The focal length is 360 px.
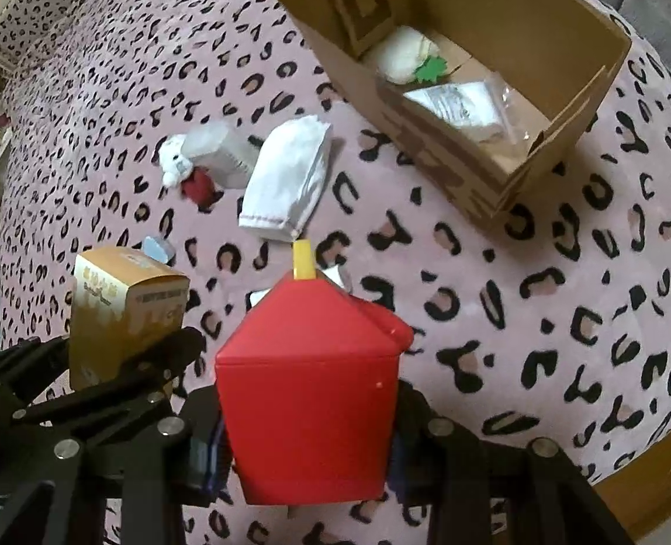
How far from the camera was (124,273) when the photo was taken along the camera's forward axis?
0.461 feet

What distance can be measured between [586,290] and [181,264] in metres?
0.441

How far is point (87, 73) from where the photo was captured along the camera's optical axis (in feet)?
2.182

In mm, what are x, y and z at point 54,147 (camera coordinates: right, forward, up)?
(-696, 652, 312)

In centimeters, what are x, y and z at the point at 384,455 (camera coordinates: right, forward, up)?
(1.4, 8.6, -4.9)

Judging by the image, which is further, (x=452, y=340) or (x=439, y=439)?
(x=452, y=340)

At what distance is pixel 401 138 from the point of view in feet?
0.890

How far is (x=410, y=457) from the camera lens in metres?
0.075

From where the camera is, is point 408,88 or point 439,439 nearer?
point 439,439

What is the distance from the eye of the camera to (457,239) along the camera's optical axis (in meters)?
0.317

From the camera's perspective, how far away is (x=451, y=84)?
303 mm

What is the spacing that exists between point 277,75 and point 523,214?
0.335 meters

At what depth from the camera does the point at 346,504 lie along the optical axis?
0.300 metres

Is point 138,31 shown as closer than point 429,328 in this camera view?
No

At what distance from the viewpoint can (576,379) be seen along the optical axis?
261 mm

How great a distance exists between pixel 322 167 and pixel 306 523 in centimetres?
36.5

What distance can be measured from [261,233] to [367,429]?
294 millimetres

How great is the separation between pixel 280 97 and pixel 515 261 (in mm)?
321

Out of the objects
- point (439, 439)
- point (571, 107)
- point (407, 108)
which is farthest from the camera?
point (407, 108)

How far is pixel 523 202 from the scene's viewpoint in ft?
0.984

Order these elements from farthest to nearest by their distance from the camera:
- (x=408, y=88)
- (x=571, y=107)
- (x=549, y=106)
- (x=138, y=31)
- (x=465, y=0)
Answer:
(x=138, y=31) → (x=408, y=88) → (x=549, y=106) → (x=465, y=0) → (x=571, y=107)

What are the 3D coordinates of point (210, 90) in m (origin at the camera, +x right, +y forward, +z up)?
(-0.178, 0.450, 0.266)

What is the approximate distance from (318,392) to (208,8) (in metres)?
0.733
